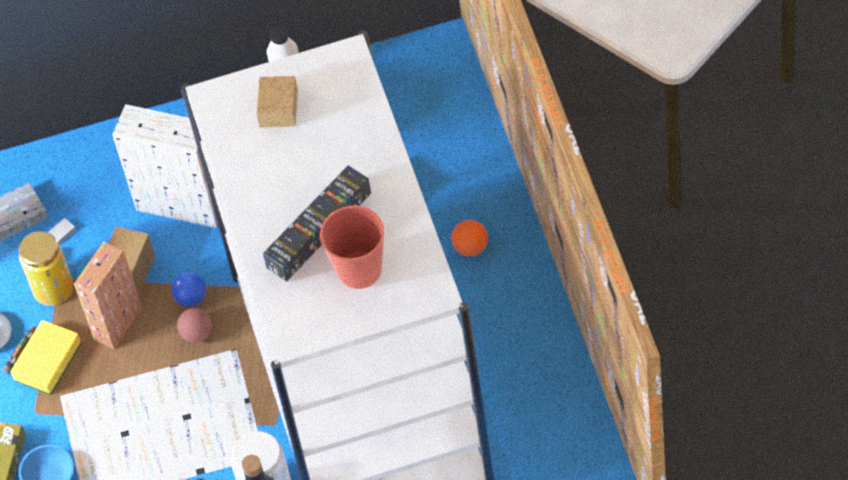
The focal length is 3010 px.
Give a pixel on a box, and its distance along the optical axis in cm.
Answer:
(311, 222), 435.8 cm

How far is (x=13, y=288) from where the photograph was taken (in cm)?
505.5

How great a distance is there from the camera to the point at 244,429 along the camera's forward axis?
4.869 metres

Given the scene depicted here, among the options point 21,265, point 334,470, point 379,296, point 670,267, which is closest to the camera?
point 379,296

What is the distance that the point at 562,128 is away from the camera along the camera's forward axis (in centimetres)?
448.6

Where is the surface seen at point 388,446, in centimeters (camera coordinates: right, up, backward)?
(-5.5, -31.9, -465.8)

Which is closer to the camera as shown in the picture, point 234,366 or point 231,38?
point 234,366

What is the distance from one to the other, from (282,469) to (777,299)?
152.6 cm

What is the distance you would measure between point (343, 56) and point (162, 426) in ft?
2.393

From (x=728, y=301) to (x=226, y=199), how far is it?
5.707 feet

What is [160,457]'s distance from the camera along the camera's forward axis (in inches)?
191.15

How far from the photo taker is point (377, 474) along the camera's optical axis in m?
4.635

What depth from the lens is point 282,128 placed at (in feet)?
14.772

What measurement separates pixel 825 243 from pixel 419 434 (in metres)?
1.568

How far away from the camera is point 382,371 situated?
441.9cm

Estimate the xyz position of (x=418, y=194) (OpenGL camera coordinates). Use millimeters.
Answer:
(-8, 67, -4418)

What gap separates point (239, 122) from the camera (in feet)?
14.814

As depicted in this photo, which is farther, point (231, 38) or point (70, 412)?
point (231, 38)
